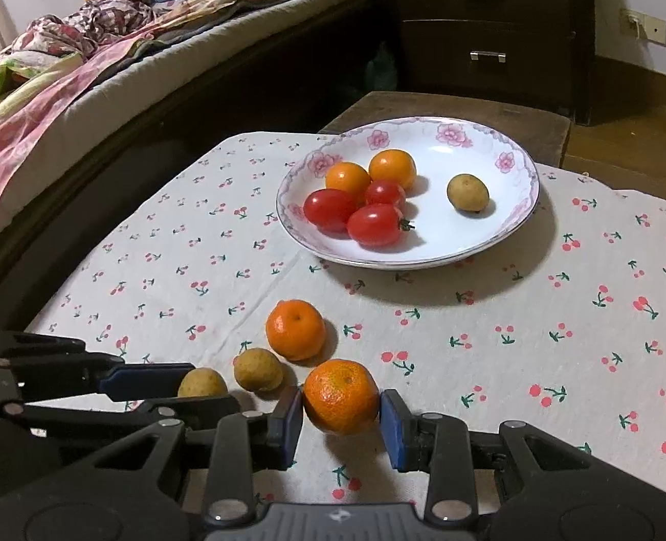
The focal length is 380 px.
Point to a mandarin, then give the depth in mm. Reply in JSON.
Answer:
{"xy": [341, 397], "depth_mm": 134}

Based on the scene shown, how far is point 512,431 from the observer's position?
0.079 meters

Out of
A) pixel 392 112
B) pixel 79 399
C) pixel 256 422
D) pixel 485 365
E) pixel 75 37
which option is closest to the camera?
pixel 256 422

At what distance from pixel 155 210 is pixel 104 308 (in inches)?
5.24

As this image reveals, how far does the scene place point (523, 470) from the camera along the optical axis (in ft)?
0.198

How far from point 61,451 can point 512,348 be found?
8.08 inches

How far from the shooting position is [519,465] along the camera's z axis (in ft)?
0.206

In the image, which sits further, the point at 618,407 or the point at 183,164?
the point at 183,164

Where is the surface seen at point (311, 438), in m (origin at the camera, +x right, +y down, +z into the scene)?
(-0.011, 0.084, 0.178)

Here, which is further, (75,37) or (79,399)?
(75,37)

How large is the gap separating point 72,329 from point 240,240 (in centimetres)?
17.8

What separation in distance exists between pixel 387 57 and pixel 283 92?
0.430m

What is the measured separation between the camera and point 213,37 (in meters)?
0.475

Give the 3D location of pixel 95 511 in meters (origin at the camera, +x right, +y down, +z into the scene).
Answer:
(-0.040, 0.038, 0.044)

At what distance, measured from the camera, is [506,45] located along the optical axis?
0.768 meters

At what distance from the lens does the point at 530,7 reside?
0.658 metres

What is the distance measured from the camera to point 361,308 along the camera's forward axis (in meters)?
0.229

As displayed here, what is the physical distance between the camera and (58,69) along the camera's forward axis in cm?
37.0
